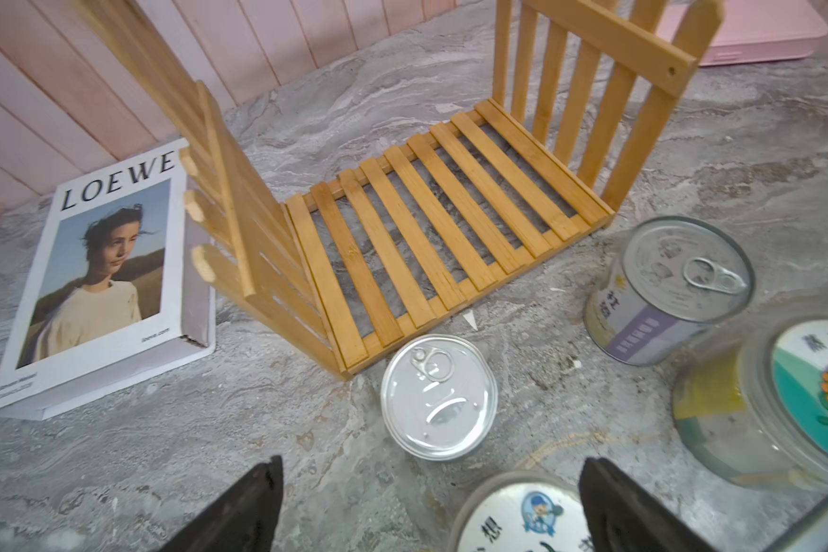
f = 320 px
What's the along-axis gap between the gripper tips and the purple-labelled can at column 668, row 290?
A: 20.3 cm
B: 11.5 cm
B
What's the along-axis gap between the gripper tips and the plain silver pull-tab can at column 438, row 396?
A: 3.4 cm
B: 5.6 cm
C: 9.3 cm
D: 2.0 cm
C
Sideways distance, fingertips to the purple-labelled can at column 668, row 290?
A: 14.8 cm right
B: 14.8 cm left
A
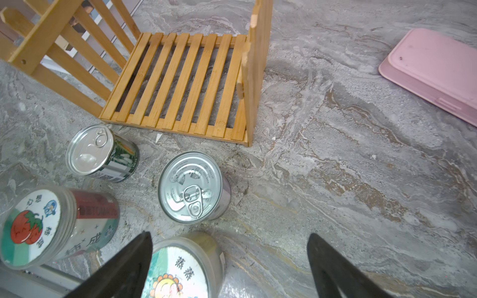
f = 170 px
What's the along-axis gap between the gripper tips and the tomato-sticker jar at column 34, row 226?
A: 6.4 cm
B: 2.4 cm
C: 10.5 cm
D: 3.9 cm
A
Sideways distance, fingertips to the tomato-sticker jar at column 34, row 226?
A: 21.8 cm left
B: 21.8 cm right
A
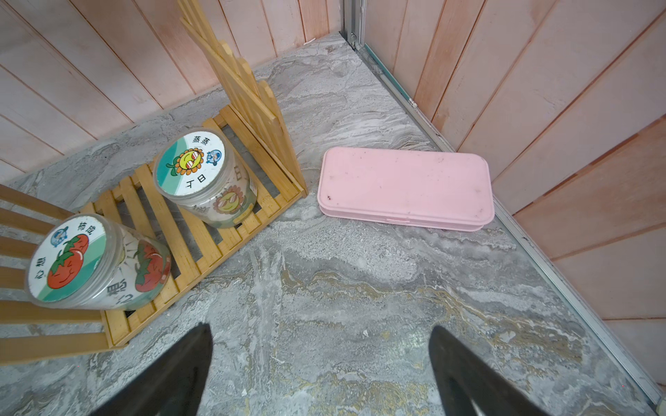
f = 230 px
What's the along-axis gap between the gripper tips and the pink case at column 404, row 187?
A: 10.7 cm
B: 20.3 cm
B
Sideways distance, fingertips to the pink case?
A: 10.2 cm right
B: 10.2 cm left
A
